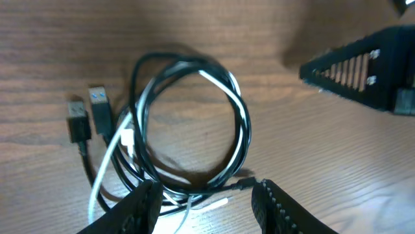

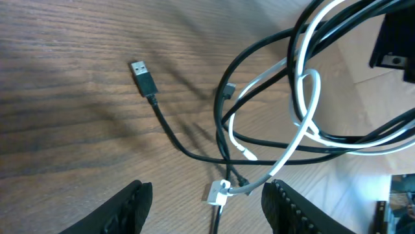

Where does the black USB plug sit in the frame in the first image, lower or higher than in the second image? lower
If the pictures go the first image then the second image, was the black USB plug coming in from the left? yes
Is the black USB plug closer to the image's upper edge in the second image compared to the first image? yes
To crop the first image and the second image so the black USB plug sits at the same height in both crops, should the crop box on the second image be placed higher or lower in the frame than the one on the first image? higher
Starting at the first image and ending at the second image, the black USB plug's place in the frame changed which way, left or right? right
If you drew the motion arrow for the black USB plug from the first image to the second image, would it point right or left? right
